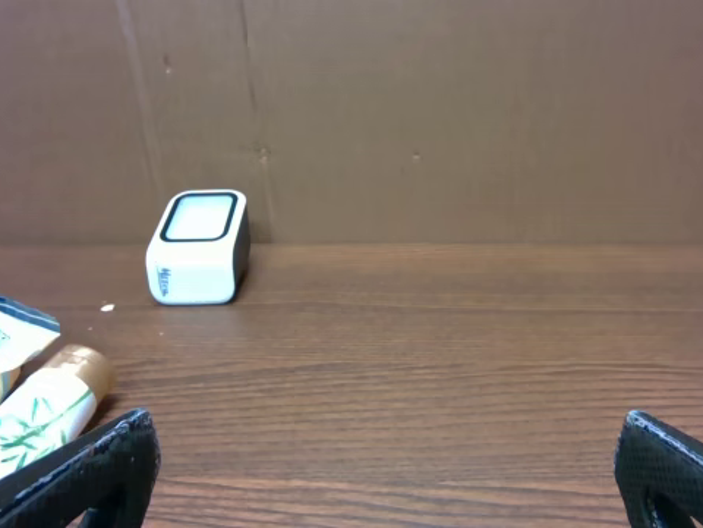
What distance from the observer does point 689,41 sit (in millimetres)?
504

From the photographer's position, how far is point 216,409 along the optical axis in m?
0.368

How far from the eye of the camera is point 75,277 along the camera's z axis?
0.589 meters

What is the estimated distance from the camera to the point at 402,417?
13.71 inches

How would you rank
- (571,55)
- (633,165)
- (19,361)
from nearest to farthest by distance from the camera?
1. (19,361)
2. (571,55)
3. (633,165)

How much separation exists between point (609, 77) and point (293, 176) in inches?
15.76

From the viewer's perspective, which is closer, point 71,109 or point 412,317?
point 412,317

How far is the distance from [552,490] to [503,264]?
0.324 metres

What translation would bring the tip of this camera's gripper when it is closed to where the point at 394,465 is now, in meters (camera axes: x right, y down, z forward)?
(0.022, 0.098, 0.215)

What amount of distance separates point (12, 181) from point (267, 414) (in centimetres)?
54.6

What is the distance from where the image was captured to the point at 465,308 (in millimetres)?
481

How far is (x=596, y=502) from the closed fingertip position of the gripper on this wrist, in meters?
0.252

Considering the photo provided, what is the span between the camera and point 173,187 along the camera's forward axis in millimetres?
646

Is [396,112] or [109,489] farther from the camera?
[396,112]

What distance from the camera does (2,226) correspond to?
2.296 feet

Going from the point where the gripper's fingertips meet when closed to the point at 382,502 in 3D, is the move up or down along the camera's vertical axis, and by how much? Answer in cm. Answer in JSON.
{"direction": "down", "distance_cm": 10.9}

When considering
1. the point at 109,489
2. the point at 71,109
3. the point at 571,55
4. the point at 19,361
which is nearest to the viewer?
the point at 109,489

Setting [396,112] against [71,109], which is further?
[71,109]

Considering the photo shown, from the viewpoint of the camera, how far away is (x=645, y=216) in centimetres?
59.6

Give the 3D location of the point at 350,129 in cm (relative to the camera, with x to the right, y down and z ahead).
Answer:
(0.0, -16.6, 58.9)

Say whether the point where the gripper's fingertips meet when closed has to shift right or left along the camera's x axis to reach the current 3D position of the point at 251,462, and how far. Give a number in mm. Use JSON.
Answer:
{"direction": "left", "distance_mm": 72}

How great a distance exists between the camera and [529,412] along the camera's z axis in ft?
1.129

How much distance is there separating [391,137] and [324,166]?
94 millimetres

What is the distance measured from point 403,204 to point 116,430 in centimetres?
56.1

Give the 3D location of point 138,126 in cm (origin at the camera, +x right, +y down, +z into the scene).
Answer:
(-26.8, -17.3, 61.6)

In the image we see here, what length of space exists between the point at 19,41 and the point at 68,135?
112 millimetres

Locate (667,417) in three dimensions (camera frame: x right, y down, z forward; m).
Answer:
(0.231, 0.112, 0.330)
